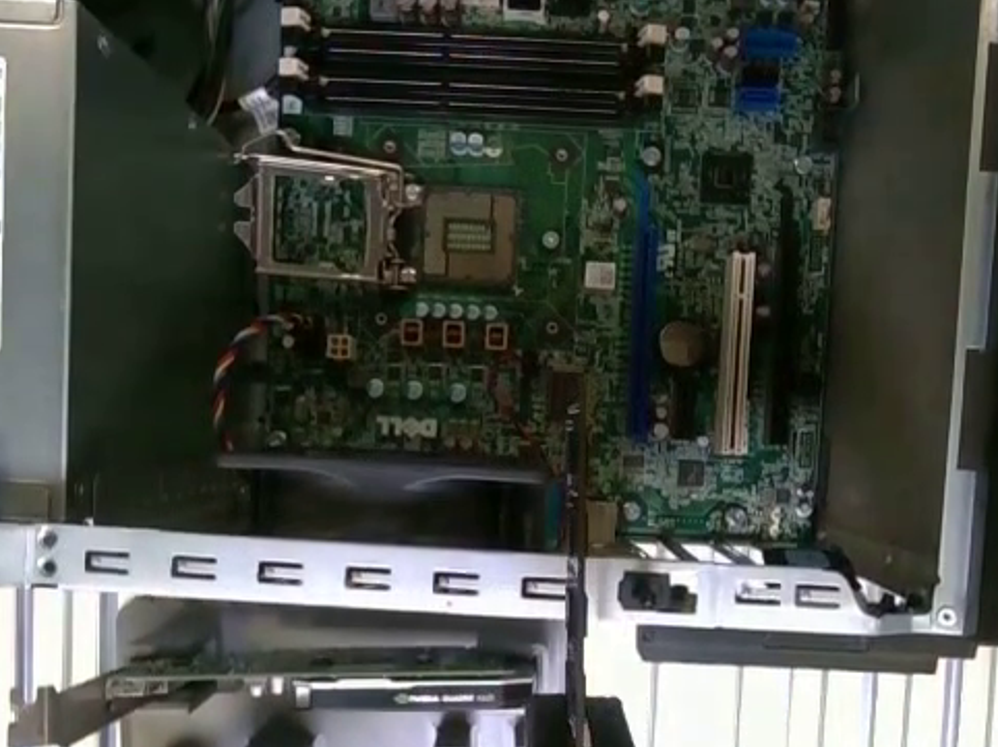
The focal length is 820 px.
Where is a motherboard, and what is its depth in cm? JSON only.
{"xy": [545, 199], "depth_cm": 35.4}
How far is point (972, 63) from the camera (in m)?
0.209
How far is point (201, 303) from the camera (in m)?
0.304
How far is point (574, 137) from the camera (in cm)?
35.3
